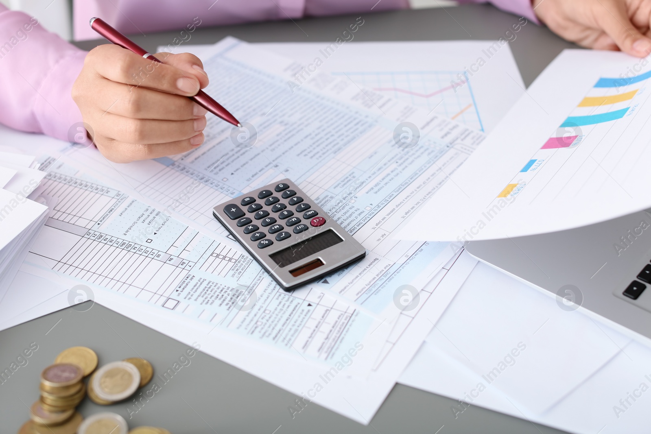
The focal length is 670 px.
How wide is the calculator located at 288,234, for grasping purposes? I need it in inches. 2.1 inches
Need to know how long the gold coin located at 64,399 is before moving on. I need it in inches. 0.9 inches
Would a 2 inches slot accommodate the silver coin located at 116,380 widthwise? yes
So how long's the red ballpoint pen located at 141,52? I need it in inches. 4.9 inches
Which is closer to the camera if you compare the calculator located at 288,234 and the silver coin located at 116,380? the silver coin
